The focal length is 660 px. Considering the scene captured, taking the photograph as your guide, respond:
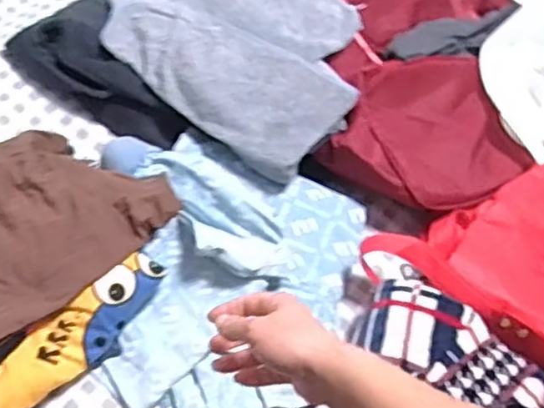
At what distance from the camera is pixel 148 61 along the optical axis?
2.735 feet

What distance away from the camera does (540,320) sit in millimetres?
760

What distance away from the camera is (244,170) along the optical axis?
2.714 feet

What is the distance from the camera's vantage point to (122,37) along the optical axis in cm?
84.7

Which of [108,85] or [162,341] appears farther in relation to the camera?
[108,85]

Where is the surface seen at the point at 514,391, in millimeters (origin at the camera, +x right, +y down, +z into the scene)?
(241, 189, 698)

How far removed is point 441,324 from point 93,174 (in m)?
0.413

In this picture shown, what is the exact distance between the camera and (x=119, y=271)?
0.705 metres

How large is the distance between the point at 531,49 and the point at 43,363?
746mm

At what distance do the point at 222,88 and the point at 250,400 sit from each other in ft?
1.186

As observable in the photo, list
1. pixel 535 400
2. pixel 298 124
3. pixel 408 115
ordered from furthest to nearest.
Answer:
1. pixel 408 115
2. pixel 298 124
3. pixel 535 400

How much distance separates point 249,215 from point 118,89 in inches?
10.42

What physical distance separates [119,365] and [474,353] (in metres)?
0.377

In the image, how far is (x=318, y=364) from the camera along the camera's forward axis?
0.446m

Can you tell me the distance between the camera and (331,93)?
78.8 cm

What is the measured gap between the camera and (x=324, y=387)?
44.6 centimetres

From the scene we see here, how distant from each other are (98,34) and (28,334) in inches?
16.14

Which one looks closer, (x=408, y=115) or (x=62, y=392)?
(x=62, y=392)

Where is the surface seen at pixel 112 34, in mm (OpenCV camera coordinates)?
(-213, -225, 852)

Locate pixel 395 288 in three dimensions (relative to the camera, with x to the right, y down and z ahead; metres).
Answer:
(0.132, 0.091, 0.736)

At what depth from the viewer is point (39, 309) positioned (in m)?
0.666

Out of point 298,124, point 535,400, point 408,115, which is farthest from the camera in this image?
point 408,115

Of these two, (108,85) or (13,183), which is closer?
(13,183)
